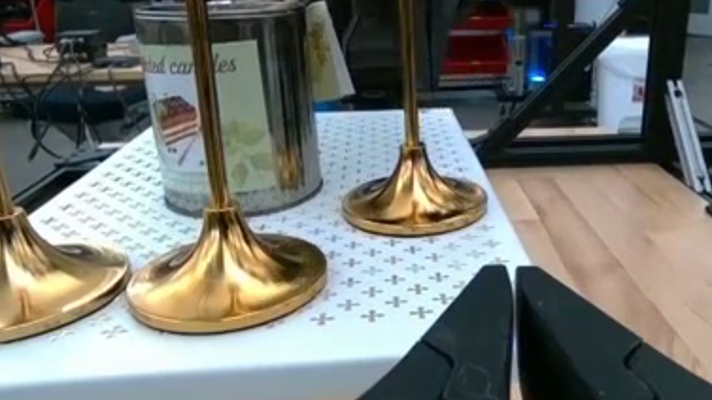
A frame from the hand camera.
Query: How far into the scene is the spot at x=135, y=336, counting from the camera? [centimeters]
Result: about 20.2 centimeters
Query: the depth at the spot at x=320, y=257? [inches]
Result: about 9.2 inches
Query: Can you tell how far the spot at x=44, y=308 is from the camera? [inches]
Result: about 8.3 inches
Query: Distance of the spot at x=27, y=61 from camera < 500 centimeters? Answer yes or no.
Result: yes
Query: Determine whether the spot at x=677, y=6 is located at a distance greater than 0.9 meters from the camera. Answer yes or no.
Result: no
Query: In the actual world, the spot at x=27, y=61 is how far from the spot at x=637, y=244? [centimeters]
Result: about 221.3 centimeters
